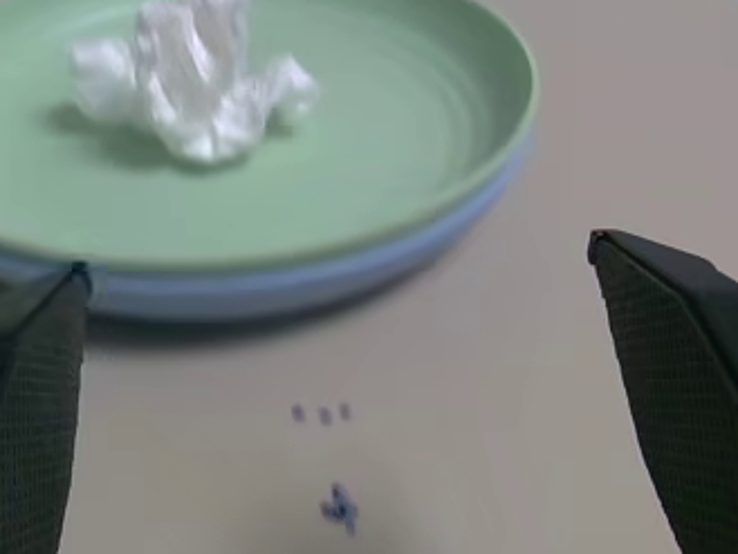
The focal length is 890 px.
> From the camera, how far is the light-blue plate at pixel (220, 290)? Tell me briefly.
The light-blue plate at pixel (220, 290) sits about 200 mm away.
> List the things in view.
plates, crumpled white item, table with small marks, gripper fingers
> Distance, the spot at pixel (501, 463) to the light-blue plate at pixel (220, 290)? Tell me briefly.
That's roughly 73 mm.
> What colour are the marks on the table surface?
The marks on the table are dark blue.
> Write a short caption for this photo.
A gripper is held over a pale table beside stacked plates with a crumpled white item on top.
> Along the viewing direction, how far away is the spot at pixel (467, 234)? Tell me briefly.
Roughly 265 mm.
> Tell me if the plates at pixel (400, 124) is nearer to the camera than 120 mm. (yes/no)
no
